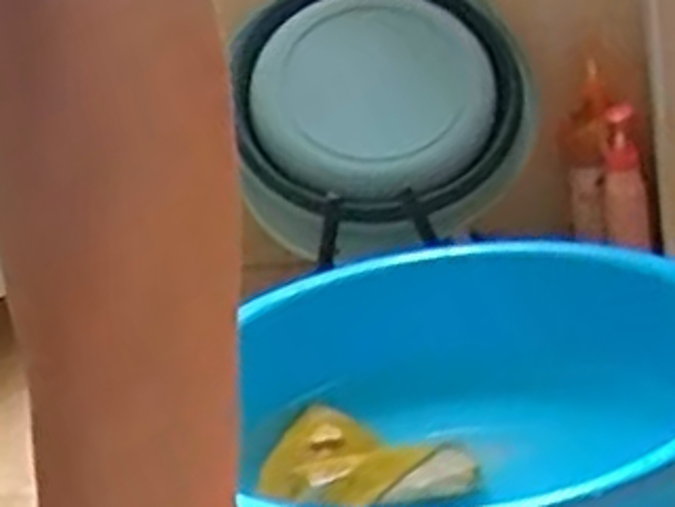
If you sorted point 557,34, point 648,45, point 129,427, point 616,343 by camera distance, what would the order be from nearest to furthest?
1. point 129,427
2. point 616,343
3. point 648,45
4. point 557,34

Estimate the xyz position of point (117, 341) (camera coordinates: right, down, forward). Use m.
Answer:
(-0.056, 0.022, 0.327)

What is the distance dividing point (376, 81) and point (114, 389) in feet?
4.08

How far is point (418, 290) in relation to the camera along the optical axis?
4.529 ft

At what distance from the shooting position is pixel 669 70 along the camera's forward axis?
4.551 ft

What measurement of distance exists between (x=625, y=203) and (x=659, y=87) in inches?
5.60

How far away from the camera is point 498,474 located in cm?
127.4

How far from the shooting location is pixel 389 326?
1.40 metres

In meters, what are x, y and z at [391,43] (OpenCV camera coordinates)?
(0.065, -0.253, 1.553)

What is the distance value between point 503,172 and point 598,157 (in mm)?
149

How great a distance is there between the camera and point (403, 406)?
4.498 ft

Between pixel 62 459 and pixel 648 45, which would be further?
pixel 648 45

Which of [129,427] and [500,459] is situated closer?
[129,427]

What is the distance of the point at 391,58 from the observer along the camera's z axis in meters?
1.55

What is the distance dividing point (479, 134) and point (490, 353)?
301 mm

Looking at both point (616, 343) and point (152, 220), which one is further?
point (616, 343)

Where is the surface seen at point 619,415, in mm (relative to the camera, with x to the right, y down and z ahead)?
(252, 144, 1162)

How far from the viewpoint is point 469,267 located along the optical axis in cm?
132.8

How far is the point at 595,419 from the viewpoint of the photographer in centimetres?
118.8

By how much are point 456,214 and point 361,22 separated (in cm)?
28.5

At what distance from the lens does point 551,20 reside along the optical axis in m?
1.69

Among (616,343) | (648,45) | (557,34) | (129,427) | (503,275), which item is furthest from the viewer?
(557,34)

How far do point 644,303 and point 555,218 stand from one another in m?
0.48
